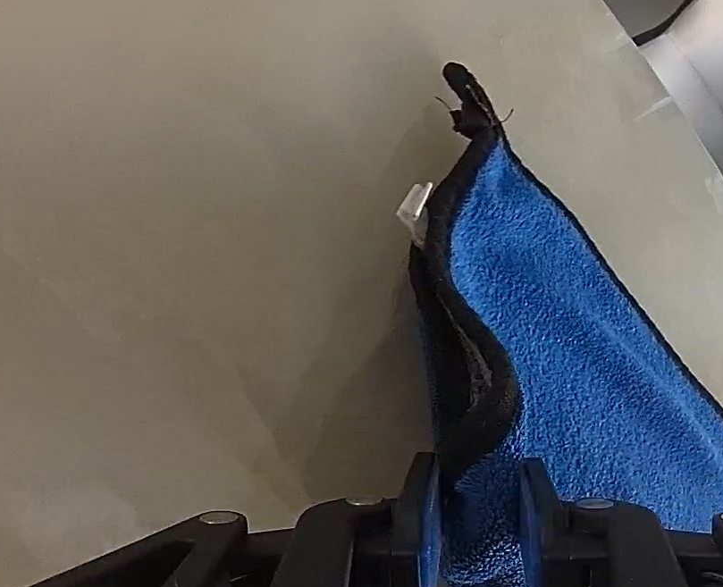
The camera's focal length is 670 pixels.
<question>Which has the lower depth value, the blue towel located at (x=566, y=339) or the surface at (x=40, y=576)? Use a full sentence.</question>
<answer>When the blue towel located at (x=566, y=339) and the surface at (x=40, y=576) are compared by distance to the camera, the closer is the surface at (x=40, y=576).</answer>
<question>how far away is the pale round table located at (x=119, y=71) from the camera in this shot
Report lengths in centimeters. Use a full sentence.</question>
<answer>Seen from the camera, the pale round table located at (x=119, y=71) lies at a depth of 17.4 centimeters.</answer>
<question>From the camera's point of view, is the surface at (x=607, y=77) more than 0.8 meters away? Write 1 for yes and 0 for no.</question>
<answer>0</answer>
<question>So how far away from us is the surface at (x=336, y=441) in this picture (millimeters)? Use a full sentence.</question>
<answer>The camera sees the surface at (x=336, y=441) at a depth of 180 millimeters.</answer>
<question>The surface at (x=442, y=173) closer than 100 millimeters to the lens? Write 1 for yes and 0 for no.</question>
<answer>0</answer>
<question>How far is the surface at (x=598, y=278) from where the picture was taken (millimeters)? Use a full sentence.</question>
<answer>The z-distance from the camera to the surface at (x=598, y=278) is 257 millimeters.</answer>
